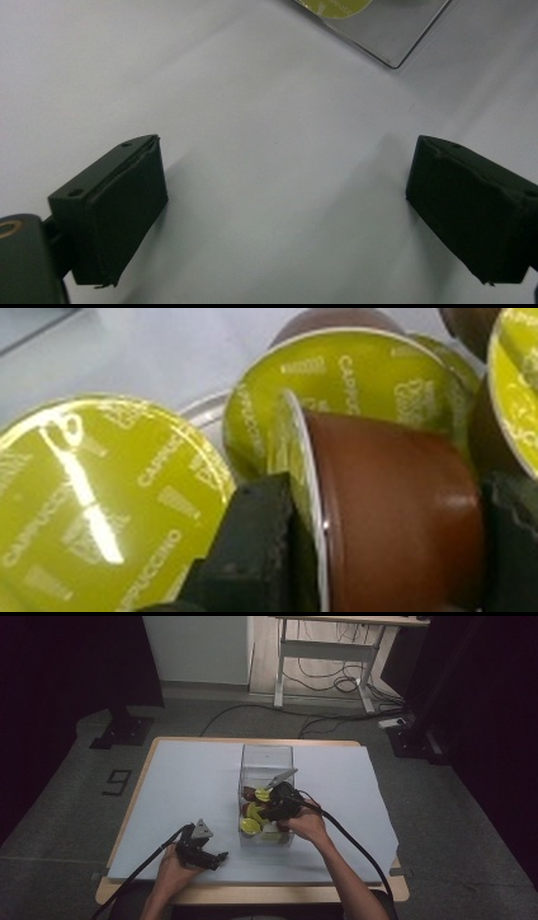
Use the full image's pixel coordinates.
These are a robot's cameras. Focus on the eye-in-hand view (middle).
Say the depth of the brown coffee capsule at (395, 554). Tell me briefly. The range from the camera to the brown coffee capsule at (395, 554) is 8.4cm.
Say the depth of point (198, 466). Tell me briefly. The range from the camera to point (198, 466) is 12.7cm.
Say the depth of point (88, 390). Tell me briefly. The range from the camera to point (88, 390) is 23.3cm.
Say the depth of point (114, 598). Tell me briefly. The range from the camera to point (114, 598) is 11.7cm.
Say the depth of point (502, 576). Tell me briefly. The range from the camera to point (502, 576) is 8.7cm.
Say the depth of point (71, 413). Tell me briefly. The range from the camera to point (71, 413) is 12.5cm.
